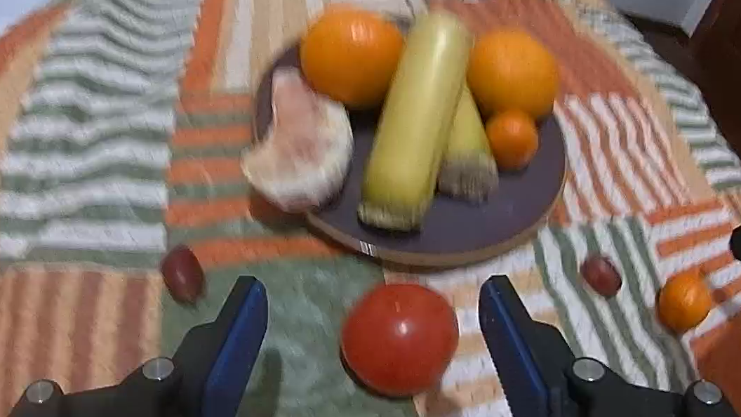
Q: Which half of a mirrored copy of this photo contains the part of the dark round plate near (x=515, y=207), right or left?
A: left
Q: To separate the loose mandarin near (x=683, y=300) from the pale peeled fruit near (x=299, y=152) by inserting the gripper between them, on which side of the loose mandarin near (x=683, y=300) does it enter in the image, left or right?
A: left
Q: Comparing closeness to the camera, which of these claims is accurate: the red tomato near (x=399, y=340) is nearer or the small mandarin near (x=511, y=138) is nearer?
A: the red tomato is nearer
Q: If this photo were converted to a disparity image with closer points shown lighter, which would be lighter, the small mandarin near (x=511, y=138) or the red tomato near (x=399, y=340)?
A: the red tomato
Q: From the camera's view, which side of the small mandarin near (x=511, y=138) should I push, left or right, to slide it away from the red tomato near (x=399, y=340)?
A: left
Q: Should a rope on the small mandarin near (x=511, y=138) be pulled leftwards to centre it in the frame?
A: yes
